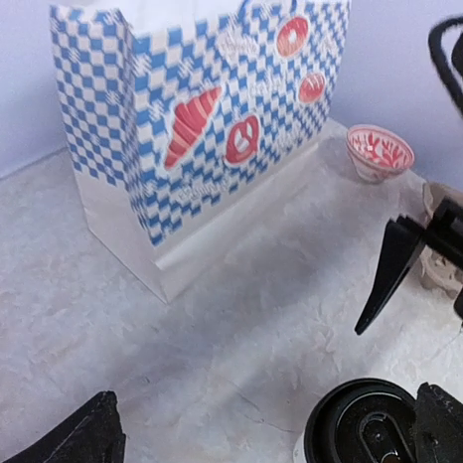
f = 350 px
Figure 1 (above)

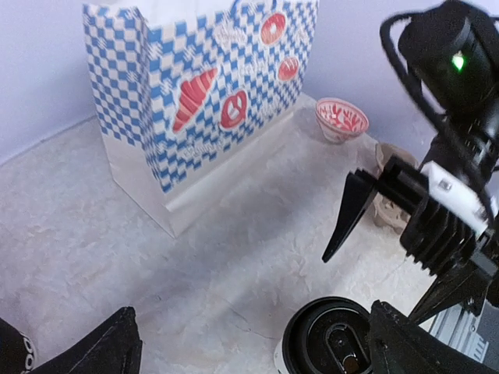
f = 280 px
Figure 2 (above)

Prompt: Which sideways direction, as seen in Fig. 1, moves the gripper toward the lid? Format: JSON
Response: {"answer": "right"}

